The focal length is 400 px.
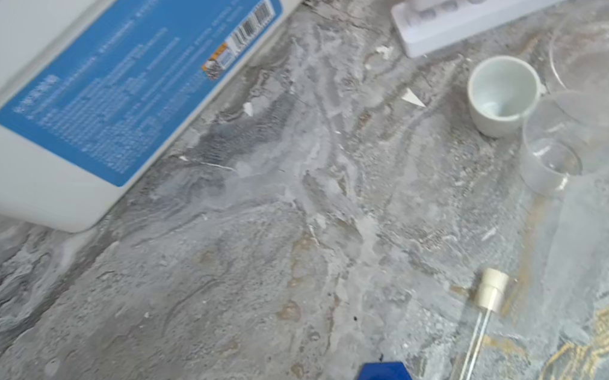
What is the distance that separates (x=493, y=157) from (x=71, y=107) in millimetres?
264

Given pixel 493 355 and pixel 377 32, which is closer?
pixel 493 355

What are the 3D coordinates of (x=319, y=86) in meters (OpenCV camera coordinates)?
(0.015, -0.077, 0.327)

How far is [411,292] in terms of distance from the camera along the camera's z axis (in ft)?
0.821

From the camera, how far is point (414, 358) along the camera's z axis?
23.7cm

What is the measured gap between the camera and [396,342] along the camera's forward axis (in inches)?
9.57

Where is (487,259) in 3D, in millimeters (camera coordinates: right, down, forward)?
(117, 42, 243)

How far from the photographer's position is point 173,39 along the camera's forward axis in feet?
0.925

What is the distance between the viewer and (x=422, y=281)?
250mm

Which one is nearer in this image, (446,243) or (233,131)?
(446,243)

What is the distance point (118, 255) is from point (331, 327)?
16.9 centimetres

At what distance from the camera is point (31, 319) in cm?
32.7

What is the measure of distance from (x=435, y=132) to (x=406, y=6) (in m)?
0.103

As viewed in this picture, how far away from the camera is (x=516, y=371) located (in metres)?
0.217

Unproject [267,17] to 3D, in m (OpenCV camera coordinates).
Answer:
(-0.027, -0.129, 0.333)

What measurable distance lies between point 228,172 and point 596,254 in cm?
26.0

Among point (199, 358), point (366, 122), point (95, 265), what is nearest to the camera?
point (199, 358)

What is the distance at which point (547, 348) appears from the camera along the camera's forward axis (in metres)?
0.215

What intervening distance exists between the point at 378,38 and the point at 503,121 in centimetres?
13.6

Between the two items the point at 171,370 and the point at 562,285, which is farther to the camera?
the point at 171,370

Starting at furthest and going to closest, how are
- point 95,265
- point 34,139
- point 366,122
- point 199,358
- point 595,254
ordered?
point 95,265
point 366,122
point 199,358
point 34,139
point 595,254

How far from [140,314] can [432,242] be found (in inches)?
8.07

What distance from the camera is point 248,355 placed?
0.269 meters
